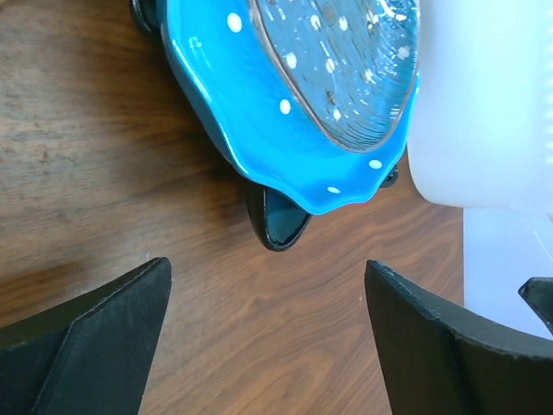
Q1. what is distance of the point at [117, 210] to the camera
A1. 177 millimetres

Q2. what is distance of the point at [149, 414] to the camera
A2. 195 millimetres

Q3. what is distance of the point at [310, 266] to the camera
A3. 283 millimetres

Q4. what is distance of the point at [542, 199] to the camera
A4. 288 millimetres

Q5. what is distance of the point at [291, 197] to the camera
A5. 169 millimetres

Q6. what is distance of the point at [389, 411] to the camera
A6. 395 millimetres

